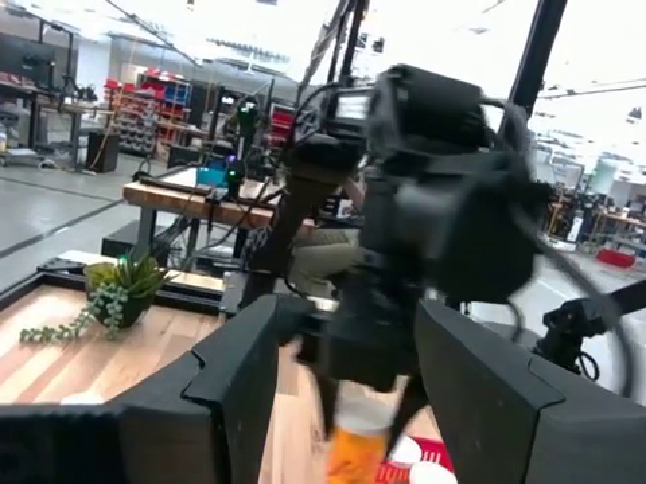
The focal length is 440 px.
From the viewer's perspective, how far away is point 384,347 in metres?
0.264

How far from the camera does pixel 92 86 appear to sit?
4.965m

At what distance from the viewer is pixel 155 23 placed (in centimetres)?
484.7

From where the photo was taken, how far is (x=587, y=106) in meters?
4.488

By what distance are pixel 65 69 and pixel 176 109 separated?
1333mm

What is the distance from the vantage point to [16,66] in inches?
188.48

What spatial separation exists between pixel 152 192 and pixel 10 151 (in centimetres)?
456.5

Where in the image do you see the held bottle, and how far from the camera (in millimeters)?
(358, 451), 323 millimeters

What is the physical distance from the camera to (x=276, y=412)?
55.9 cm

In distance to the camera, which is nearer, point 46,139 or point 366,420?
point 366,420

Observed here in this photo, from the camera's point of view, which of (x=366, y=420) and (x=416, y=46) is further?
(x=416, y=46)

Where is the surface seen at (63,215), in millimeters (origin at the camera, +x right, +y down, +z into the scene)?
(-2445, -247, 4035)

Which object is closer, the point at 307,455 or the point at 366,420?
the point at 366,420

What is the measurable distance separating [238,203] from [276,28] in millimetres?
3813

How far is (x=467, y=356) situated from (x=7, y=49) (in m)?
6.238

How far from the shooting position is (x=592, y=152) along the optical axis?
15.111ft

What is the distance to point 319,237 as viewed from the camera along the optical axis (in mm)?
2255

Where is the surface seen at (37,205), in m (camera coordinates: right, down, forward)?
(-2.788, -0.361, 4.156)
